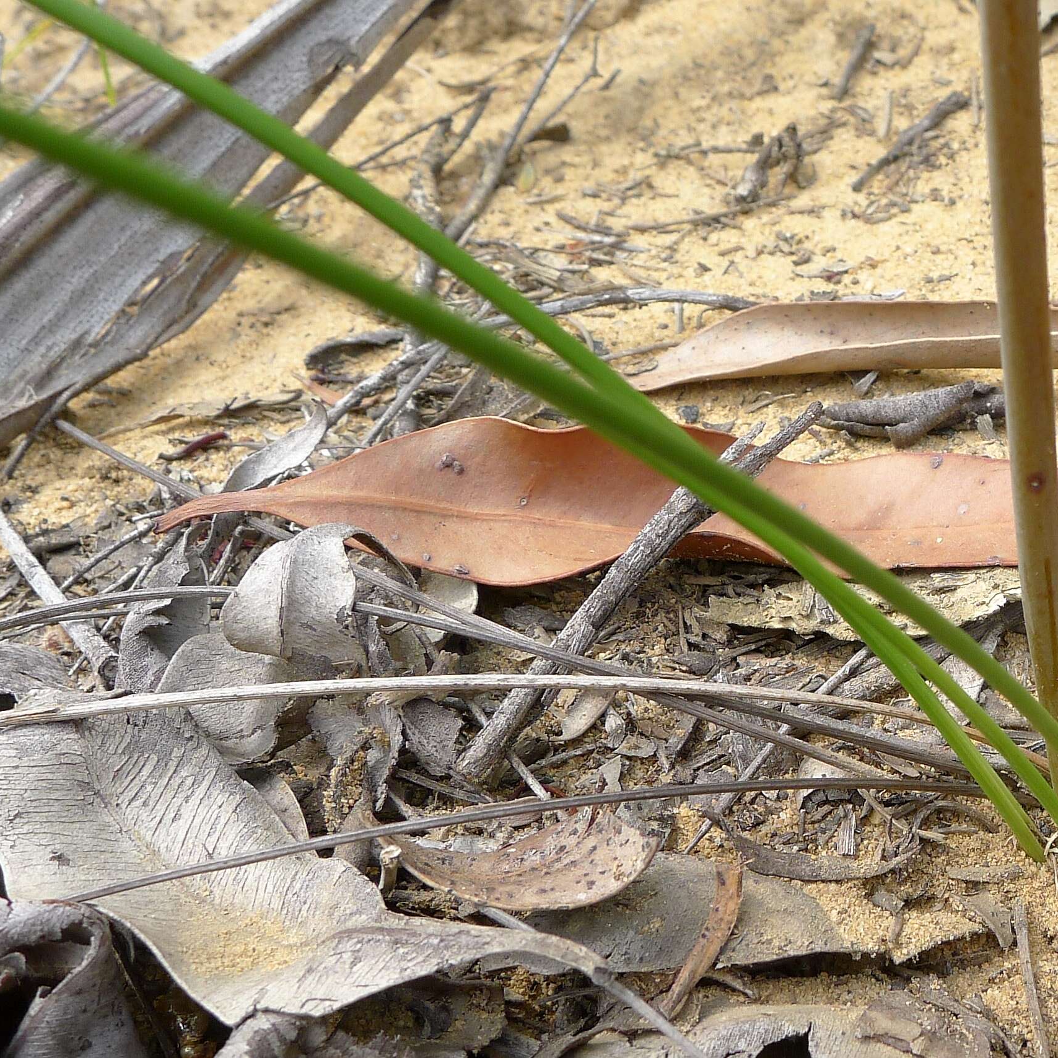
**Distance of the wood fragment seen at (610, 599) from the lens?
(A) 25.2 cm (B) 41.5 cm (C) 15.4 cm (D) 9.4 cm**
C

